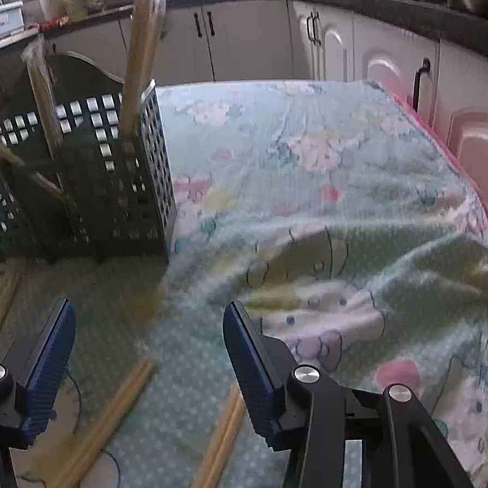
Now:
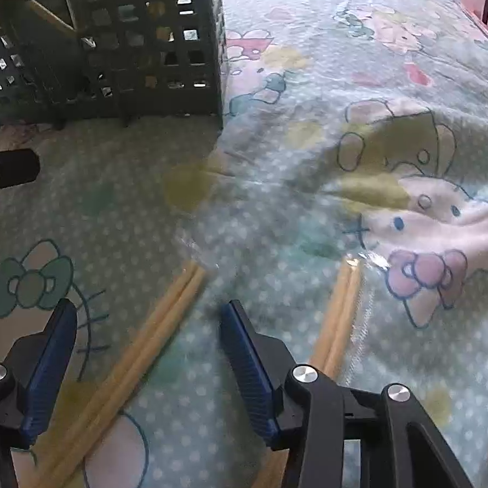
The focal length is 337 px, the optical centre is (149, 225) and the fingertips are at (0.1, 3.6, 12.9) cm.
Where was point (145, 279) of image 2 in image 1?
[116, 369]
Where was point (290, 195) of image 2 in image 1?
[210, 310]
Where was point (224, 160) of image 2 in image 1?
[168, 289]
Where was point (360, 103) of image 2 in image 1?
[269, 234]
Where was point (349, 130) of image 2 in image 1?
[257, 258]
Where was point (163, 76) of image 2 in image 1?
[125, 229]
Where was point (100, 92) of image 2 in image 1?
[81, 238]
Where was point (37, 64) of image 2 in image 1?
[34, 214]
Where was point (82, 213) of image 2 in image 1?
[72, 328]
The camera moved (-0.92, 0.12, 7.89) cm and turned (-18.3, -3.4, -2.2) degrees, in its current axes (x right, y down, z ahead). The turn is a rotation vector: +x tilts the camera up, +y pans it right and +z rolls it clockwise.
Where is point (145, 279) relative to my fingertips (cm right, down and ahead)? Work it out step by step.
Same point in image 1: (116, 369)
Lens distortion: too large to triangulate
Depth by eye ≈ 13.5 cm
Right of the camera = (x − centre x) × depth / focal length = (145 − 149) × 13.5 / 337 = -0.2 cm
Down from the camera = (y − centre y) × depth / focal length = (279 − 225) × 13.5 / 337 = 2.2 cm
From the fingertips = (right, down, depth) − fingertips = (-0.2, 2.2, 13.5) − (0.1, 3.6, 12.9) = (-0.3, -1.4, 0.6) cm
Between the fingers? maybe
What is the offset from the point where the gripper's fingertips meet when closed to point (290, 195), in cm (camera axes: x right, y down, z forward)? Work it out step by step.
Same point in image 1: (210, 310)
Lens distortion: too large to triangulate
Depth by eye ≈ 13.9 cm
Right of the camera ≈ 6.2 cm
Down from the camera ≈ -1.3 cm
From the fingertips = (right, down, depth) − fingertips = (6.2, -1.3, 13.9) − (0.1, 3.6, 12.9) = (6.1, -4.9, 1.0) cm
Between the fingers? no
